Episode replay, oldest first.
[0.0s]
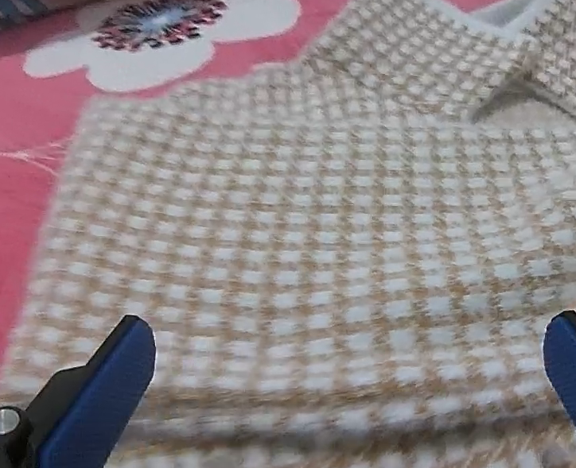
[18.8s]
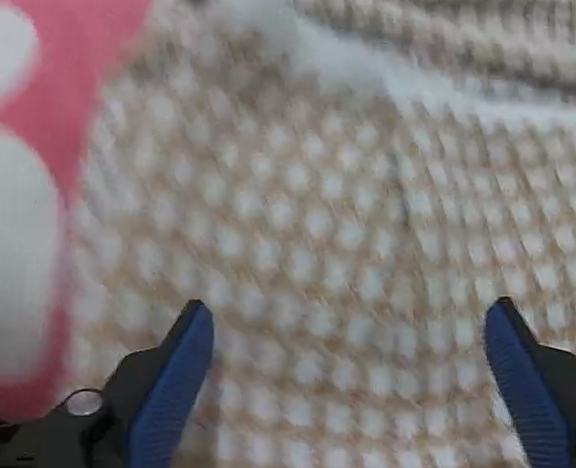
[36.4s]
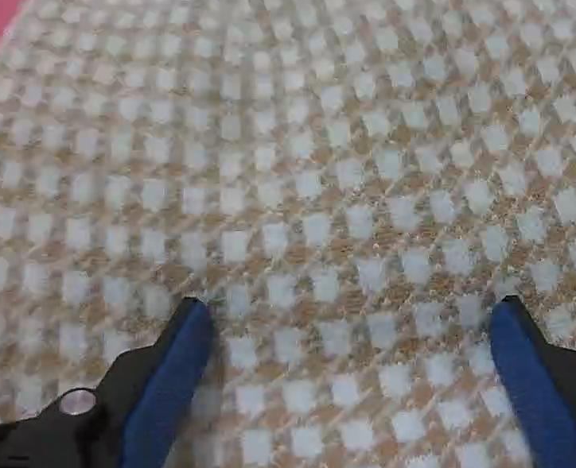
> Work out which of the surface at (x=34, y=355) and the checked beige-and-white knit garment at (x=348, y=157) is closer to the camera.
The surface at (x=34, y=355)
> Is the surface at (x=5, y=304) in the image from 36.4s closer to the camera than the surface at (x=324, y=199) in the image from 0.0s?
Yep
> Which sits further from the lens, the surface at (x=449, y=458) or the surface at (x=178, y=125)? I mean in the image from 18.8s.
The surface at (x=178, y=125)
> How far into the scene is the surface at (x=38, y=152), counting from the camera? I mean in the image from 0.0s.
28.5cm
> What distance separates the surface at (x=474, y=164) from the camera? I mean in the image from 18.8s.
15.6cm
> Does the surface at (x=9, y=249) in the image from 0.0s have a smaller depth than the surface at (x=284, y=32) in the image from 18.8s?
Nope
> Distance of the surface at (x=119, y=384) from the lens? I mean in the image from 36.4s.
8.5cm
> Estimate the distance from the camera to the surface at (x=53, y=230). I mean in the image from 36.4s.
11.8cm
